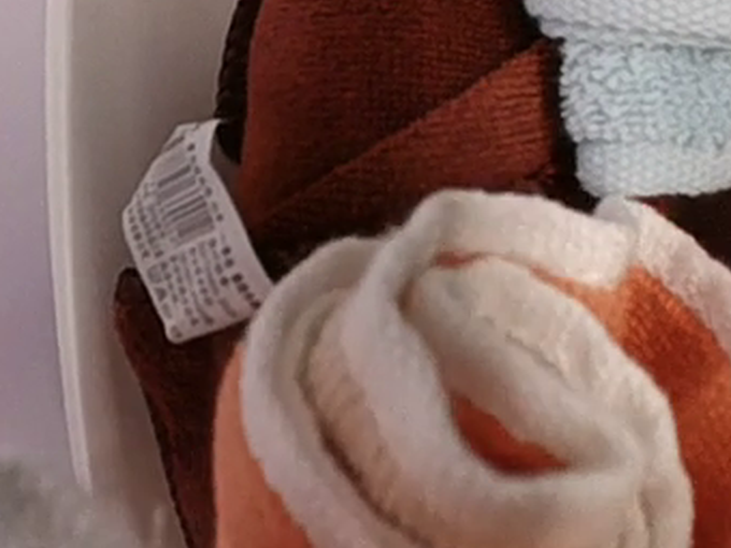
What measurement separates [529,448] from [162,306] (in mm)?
59

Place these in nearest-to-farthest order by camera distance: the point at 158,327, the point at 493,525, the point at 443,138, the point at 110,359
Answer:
the point at 493,525, the point at 443,138, the point at 158,327, the point at 110,359

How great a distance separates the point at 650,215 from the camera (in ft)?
0.256

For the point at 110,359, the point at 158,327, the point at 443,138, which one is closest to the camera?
the point at 443,138

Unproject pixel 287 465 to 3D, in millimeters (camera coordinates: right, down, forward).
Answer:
(-7, 17, 64)

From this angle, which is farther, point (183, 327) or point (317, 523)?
point (183, 327)

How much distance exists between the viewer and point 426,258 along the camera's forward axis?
7.3 centimetres

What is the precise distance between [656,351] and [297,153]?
5.2cm

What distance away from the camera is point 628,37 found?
0.241 feet

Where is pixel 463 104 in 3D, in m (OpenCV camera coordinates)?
(0.012, -0.020, 0.088)

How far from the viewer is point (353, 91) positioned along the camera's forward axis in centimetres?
9.4

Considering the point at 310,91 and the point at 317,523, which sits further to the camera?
the point at 310,91

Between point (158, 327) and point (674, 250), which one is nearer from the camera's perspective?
point (674, 250)

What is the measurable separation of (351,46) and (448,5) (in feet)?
0.045

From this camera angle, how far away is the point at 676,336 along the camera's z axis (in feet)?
0.248

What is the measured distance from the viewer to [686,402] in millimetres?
72

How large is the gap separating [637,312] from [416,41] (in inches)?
1.69

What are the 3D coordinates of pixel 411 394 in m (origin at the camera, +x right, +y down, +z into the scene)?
(0.004, 0.011, 0.066)

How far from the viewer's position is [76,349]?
0.449 feet

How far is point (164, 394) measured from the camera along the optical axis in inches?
4.48

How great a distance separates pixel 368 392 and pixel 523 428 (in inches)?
0.60

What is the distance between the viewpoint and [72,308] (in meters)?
0.133
